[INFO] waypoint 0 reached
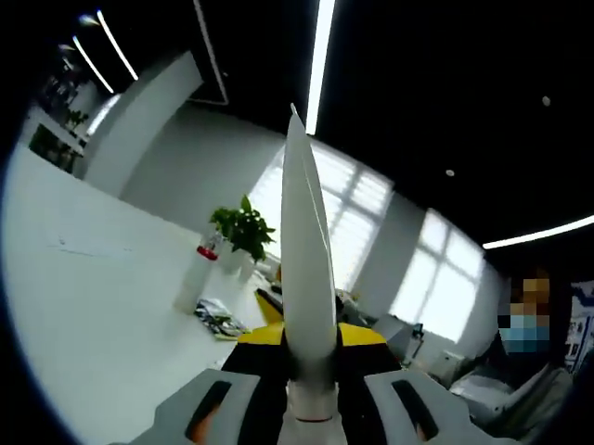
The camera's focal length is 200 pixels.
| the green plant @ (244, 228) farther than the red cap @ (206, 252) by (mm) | 635 |
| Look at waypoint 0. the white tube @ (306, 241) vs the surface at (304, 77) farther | surface at (304, 77) |
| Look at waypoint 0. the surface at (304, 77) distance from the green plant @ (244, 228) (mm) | 2080 |
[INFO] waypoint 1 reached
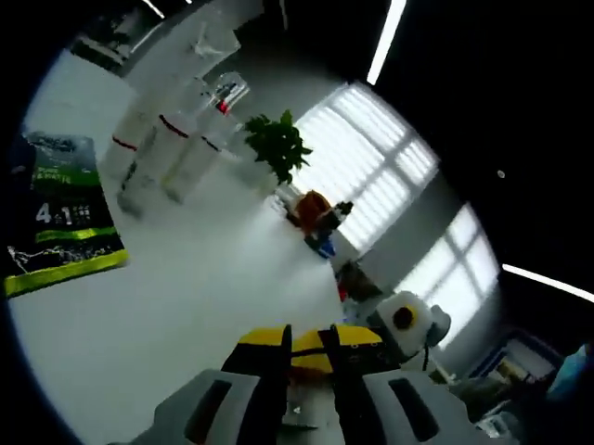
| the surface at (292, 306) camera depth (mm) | 258 |
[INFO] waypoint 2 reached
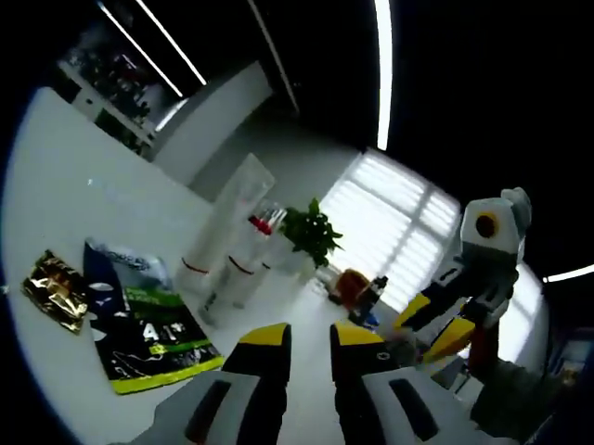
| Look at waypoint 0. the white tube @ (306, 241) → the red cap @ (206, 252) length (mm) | 276 |
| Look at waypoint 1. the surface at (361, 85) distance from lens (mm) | 2086 |
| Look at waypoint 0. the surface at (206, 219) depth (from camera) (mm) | 2372 |
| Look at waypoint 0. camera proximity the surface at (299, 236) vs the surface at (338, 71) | surface at (299, 236) |
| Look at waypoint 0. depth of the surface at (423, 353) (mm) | 2177 |
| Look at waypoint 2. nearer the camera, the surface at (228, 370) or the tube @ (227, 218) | surface at (228, 370) |
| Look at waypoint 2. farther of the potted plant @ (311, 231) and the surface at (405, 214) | surface at (405, 214) |
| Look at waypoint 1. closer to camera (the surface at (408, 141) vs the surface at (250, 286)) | surface at (250, 286) |
